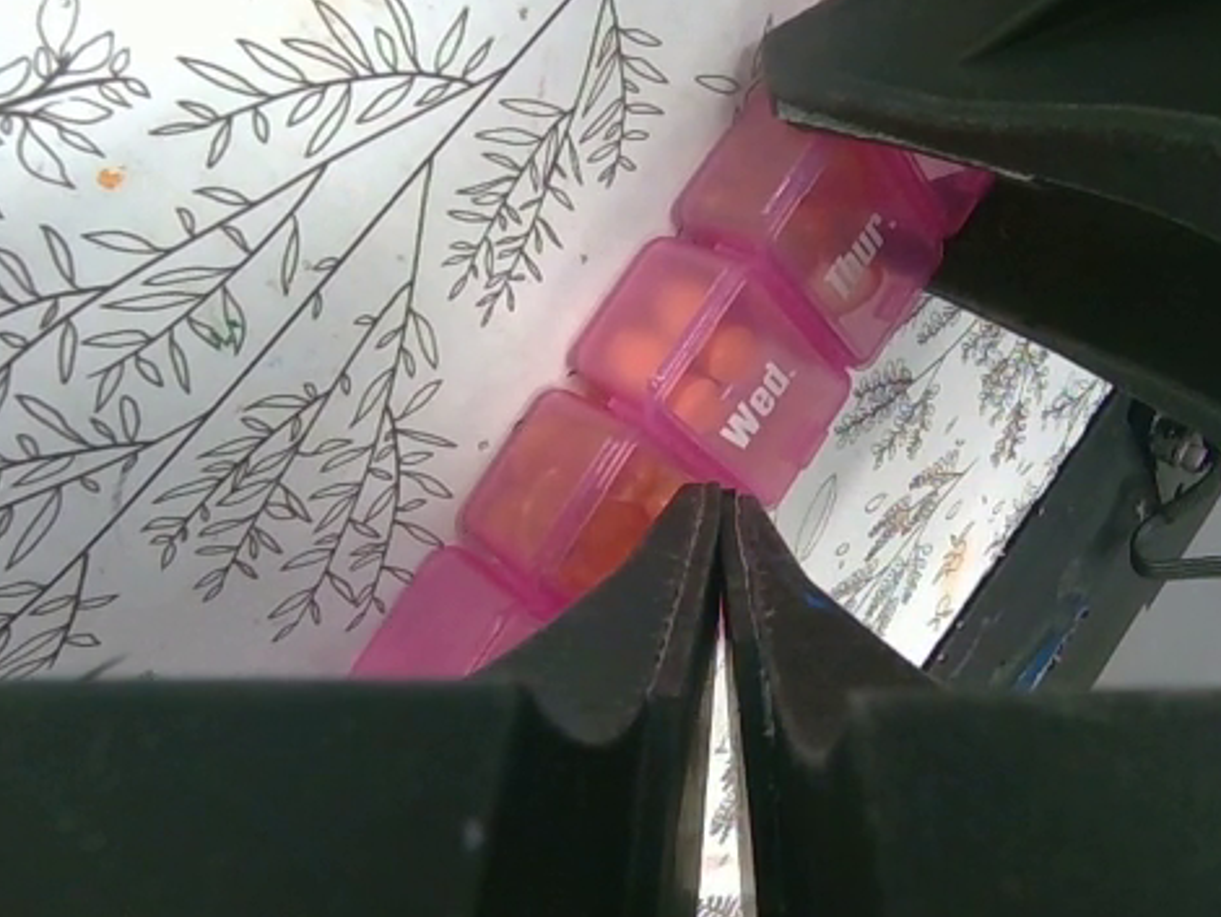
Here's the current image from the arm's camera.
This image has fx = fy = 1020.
Tell me the width of the pink pill box seen at (689, 346) in the real world.
Answer: 2.8 cm
what length is the pink pill box seen at (689, 346)
Answer: 4.1 cm
Camera-to-pink pill box seen at (689, 346) range?
Answer: 14.7 cm
